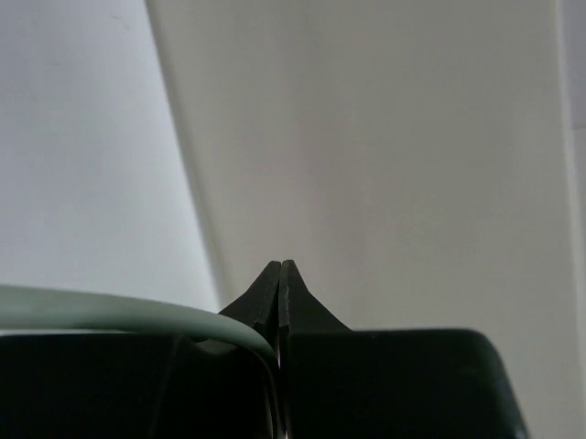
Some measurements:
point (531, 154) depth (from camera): 407 mm.
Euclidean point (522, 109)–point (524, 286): 215 mm.
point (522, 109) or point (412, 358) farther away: Point (522, 109).
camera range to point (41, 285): 410 mm.
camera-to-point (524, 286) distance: 448 mm.
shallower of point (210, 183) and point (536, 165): Point (536, 165).
